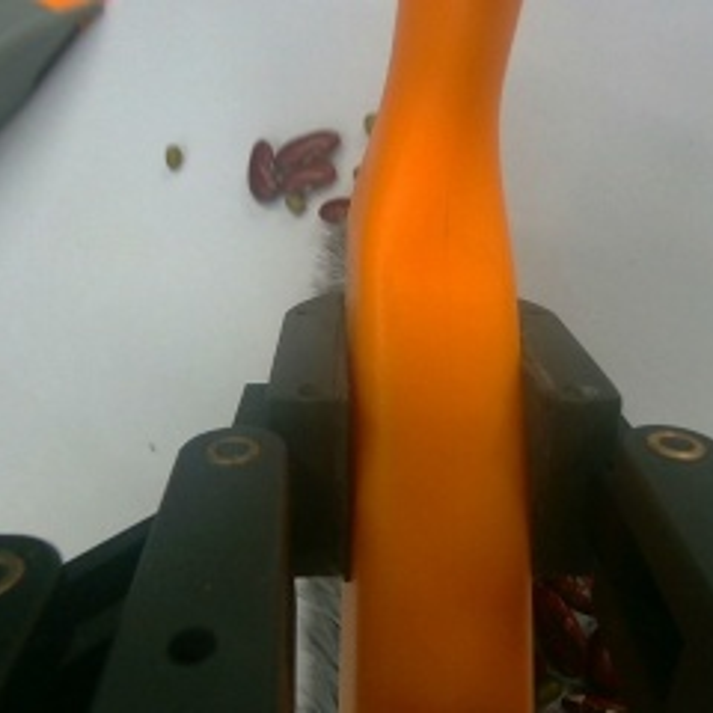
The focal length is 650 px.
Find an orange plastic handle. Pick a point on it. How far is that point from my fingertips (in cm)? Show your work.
Where the fingertips would meet: at (418, 393), depth ≈ 11.2 cm
Orange plastic handle: at (435, 616), depth ≈ 7.1 cm
Forward = object depth - fingertip depth = 7.1 - 11.2 = -4.1 cm
Right of the fingertips ≈ -0.1 cm
Down from the fingertips ≈ 2.2 cm
Straight-line distance = √(forward² + right² + down²) = √((-4.1)² + (-0.1)² + 2.2²) = 4.7 cm
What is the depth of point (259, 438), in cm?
7.2
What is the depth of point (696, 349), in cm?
13.3
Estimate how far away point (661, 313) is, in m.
0.136
